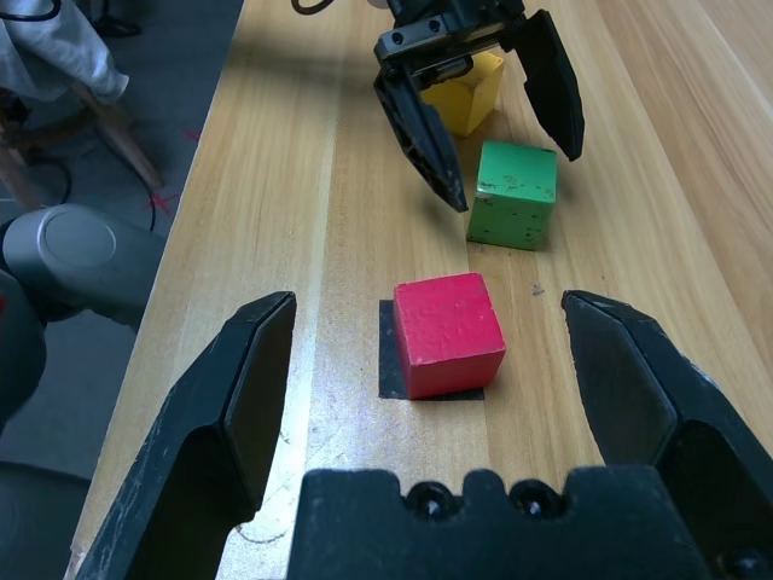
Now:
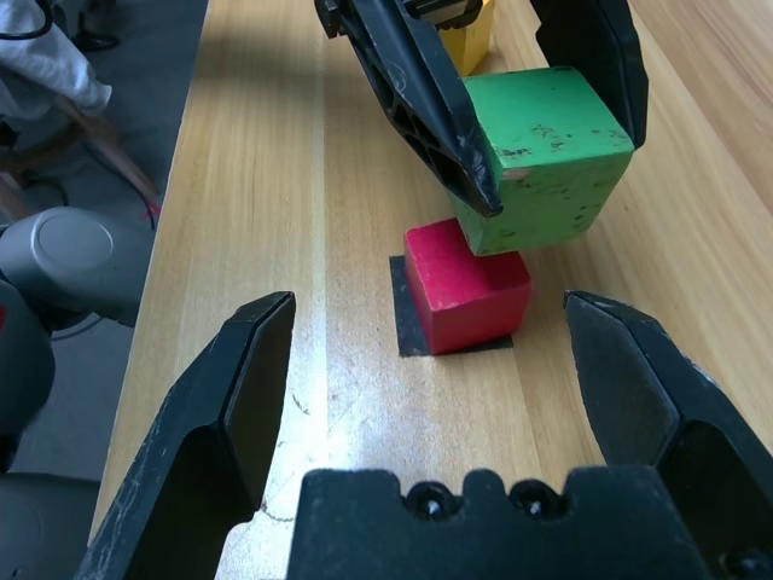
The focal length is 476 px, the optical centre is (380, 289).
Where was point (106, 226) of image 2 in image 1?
[111, 227]
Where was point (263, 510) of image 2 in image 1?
[238, 531]
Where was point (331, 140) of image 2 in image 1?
[337, 179]
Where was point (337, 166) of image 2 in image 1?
[340, 205]
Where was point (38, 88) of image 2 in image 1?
[55, 72]
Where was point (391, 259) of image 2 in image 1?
[381, 302]
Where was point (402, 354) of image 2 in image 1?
[382, 395]
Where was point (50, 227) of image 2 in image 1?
[56, 224]
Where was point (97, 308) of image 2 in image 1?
[93, 306]
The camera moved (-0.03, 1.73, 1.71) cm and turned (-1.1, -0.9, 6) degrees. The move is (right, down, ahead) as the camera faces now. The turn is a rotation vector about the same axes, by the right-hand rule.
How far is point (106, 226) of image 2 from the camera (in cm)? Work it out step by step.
Match in image 1: (111, 227)
Lens distortion: small
Without the rotation = (111, 227) rotated by (1.1, 0.9, -6) degrees = (115, 246)
Disparity in y = 246 − 226 = 20 px
Pixels from centre = 246 − 289 = -43 px
Depth = (focal length × move down − pixels from centre × move ahead) / disparity = (476 × 1.73 − (-43) × 1.71) / 20 = (823.48 − (-73.53)) / 20 = 897.01 / 20 = 44.9 cm
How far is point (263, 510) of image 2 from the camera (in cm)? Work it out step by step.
Match in image 1: (238, 531)
Lens distortion: small
Without the rotation = (238, 531) rotated by (1.1, 0.9, -6) degrees = (273, 532)
Disparity in y = 532 − 510 = 22 px
Pixels from centre = 532 − 289 = 243 px
Depth = (focal length × move down − pixels from centre × move ahead) / disparity = (476 × 1.73 − 243 × 1.71) / 22 = (823.48 − 415.53) / 22 = 407.95 / 22 = 18.5 cm
